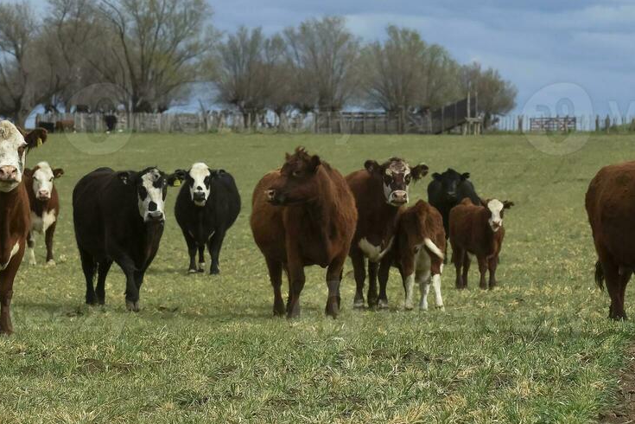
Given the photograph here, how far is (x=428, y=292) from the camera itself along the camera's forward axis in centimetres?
1655

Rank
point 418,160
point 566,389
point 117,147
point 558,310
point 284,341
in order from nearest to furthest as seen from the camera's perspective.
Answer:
point 566,389 → point 284,341 → point 558,310 → point 418,160 → point 117,147

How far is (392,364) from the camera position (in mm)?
9757

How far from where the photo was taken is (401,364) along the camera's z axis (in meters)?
9.82

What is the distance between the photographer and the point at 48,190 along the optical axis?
22915 millimetres

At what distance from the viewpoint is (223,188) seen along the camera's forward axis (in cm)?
2426

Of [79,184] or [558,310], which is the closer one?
[558,310]

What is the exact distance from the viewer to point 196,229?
23.0 meters

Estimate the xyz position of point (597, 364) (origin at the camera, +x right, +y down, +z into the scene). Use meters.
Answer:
(2.04, 1.11, 9.47)

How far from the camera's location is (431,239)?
16157mm

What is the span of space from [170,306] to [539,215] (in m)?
21.3

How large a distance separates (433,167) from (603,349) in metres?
47.6

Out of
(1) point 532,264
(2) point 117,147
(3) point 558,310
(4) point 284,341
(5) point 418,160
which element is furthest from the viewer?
(2) point 117,147

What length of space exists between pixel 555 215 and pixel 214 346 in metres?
26.1

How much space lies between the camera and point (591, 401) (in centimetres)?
801

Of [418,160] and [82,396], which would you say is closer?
[82,396]

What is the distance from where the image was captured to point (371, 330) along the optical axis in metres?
12.0

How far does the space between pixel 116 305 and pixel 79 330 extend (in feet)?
13.6

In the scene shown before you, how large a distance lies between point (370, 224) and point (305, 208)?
172cm

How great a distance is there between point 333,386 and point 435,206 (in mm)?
14166

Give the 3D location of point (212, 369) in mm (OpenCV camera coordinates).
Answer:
(-792, 1197, 10036)

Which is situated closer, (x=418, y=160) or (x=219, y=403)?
(x=219, y=403)

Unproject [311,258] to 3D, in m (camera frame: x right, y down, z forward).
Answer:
(-0.06, 0.51, 14.56)
